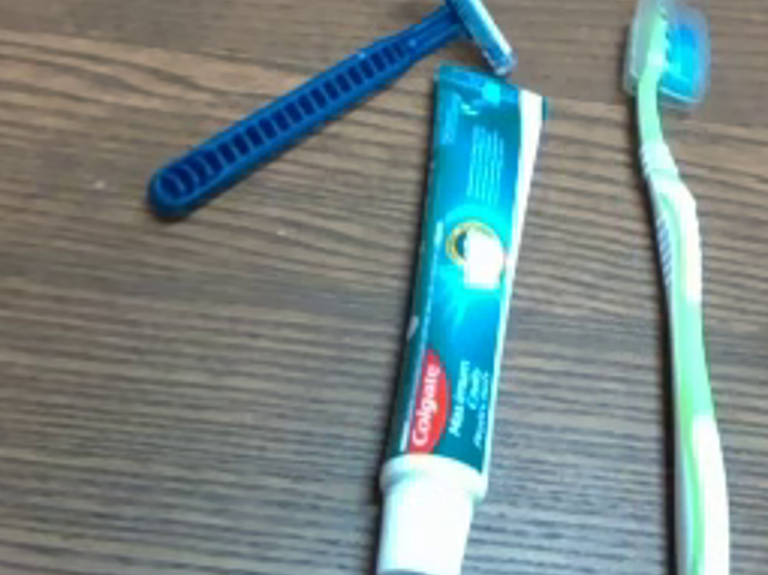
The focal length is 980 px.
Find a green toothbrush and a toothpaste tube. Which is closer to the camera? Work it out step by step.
Green toothbrush: at (667, 73), depth ≈ 29.9 cm
Toothpaste tube: at (486, 109), depth ≈ 26.7 cm
Comparison: 26.7 < 29.9
Closer to the camera: toothpaste tube
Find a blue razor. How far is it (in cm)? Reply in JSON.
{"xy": [278, 124], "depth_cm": 25.8}
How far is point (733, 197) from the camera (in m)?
0.278
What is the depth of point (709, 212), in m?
0.273
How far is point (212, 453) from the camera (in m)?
0.210
